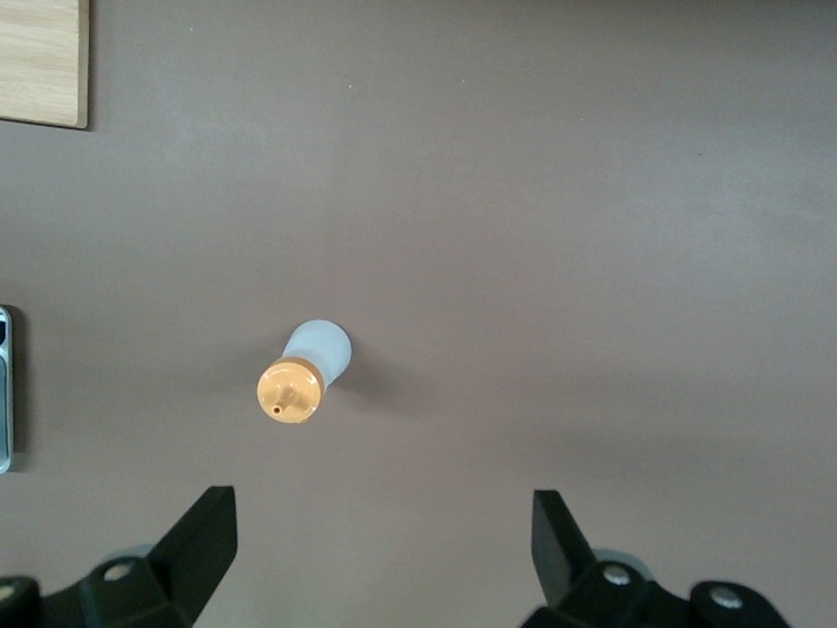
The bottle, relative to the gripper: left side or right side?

Left.

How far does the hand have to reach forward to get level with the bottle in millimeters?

252 mm.

